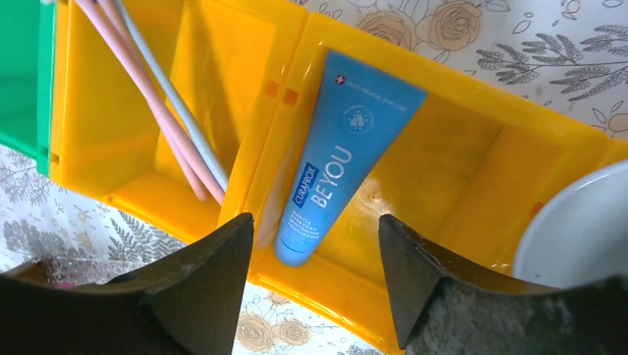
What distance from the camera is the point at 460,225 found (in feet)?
0.591

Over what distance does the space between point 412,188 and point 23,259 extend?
428mm

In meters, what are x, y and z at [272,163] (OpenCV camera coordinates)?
(-0.020, -0.008, 0.148)

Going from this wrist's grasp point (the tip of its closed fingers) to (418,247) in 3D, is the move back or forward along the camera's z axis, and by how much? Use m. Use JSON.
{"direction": "back", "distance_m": 0.051}

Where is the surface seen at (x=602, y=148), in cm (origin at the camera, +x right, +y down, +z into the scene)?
(10.0, -1.2, 11.1)

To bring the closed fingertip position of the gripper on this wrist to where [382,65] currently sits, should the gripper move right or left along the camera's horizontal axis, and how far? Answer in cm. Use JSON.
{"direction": "right", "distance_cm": 2.6}

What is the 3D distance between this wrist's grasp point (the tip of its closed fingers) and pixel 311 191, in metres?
0.030

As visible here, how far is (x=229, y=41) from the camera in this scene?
8.39 inches

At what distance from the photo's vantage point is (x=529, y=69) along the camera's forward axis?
0.175 metres

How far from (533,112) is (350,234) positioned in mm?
146

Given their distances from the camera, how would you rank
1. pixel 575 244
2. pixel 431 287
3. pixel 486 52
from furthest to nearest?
1. pixel 486 52
2. pixel 575 244
3. pixel 431 287

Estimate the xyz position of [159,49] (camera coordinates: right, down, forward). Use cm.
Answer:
(-10.5, -8.7, 21.1)

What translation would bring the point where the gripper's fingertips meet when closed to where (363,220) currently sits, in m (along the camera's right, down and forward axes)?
(0.034, 0.009, 0.079)

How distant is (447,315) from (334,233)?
0.550ft

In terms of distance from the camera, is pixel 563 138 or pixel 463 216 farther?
pixel 463 216

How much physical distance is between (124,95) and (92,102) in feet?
0.069

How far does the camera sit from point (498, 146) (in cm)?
17.9

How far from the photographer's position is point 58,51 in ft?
0.526

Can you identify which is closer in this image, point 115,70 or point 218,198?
point 115,70

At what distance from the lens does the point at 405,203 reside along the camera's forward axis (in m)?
0.216

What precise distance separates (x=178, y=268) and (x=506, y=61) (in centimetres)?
19.2

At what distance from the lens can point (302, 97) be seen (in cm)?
13.6

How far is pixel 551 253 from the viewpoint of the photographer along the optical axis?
108mm

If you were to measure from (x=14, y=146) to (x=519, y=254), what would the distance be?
331mm

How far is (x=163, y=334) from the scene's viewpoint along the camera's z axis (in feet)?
0.212

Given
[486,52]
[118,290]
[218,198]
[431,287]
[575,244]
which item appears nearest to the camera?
[118,290]
